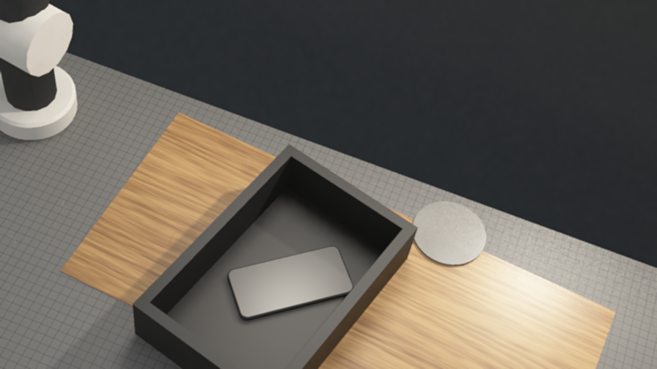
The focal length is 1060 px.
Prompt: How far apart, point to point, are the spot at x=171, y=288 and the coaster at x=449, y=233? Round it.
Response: ~0.4 meters.

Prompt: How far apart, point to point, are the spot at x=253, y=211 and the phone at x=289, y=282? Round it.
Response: ~0.1 meters.

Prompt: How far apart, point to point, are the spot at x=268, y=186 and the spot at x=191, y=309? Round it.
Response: ~0.2 meters.

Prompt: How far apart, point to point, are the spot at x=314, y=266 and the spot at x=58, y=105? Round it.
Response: ~0.4 meters.

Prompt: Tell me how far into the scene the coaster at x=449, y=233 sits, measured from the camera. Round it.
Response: ~1.4 meters.

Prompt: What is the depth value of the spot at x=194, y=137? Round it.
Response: ~1.5 meters.

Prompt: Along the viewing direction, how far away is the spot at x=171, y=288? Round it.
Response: ~1.3 meters.

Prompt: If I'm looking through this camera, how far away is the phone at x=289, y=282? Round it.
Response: ~1.3 meters.

